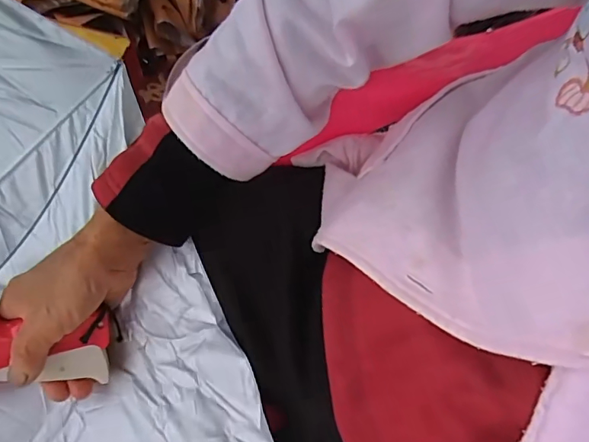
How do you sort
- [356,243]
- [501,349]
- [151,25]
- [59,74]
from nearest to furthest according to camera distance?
[501,349] → [356,243] → [59,74] → [151,25]

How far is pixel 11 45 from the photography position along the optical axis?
0.334 metres

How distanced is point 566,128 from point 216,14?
3.243 feet

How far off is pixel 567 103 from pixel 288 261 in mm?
210

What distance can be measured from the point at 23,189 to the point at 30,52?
0.108m

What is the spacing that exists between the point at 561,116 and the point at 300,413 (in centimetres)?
24.7

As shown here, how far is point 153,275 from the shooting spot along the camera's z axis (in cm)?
36.4

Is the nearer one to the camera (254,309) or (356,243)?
(356,243)

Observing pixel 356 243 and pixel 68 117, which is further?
pixel 68 117

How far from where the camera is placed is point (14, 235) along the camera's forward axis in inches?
14.43

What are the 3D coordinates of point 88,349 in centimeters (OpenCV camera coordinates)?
(-15.4, 9.6, 33.9)

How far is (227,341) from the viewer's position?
0.359 m

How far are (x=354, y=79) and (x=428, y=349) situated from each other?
16.6 centimetres

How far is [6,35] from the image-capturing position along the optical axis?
1.091ft

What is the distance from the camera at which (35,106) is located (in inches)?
13.77

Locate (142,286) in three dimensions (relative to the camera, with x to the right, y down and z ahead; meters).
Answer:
(-0.120, 0.051, 0.365)

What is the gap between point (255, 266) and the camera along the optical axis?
367 mm

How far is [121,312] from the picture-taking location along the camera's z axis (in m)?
0.368

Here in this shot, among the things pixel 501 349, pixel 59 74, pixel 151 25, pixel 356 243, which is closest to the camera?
pixel 501 349

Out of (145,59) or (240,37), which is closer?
(240,37)

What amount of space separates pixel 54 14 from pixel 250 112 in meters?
0.759

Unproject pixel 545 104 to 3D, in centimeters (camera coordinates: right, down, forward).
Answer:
(10.6, -5.0, 22.3)

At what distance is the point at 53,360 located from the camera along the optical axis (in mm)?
334
